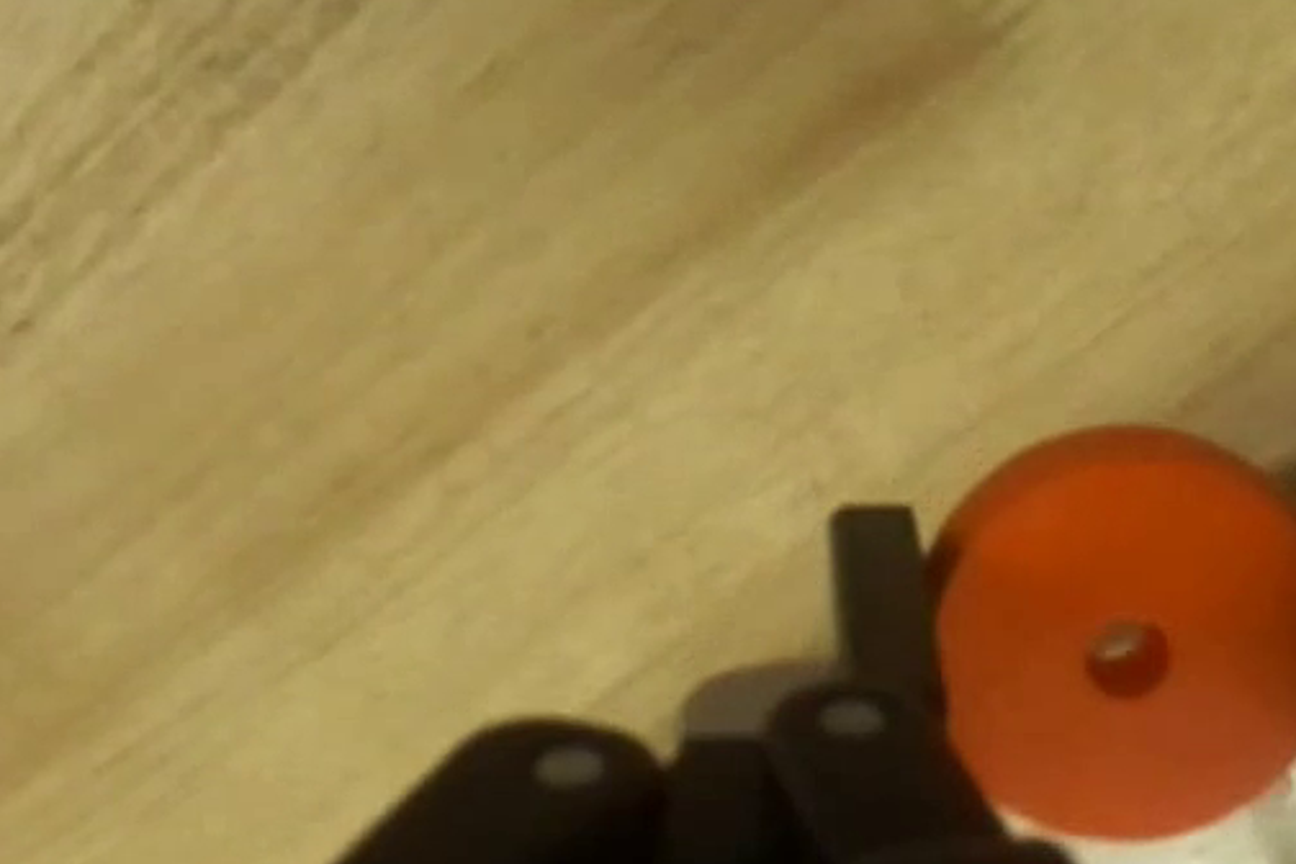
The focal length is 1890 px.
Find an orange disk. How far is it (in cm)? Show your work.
Pixel: (1137, 592)
Opposite edges: (1112, 427), (1163, 835)
Apparent span = √((1163 − 1112)² + (835 − 427)²) = 411 px
True span ≈ 3.7 cm
Distance = focal length × true span ÷ apparent span = 1890 × 3.7 ÷ 411 = 17.0 cm
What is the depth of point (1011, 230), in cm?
22.5
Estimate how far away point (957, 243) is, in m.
0.23
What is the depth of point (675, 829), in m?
0.12
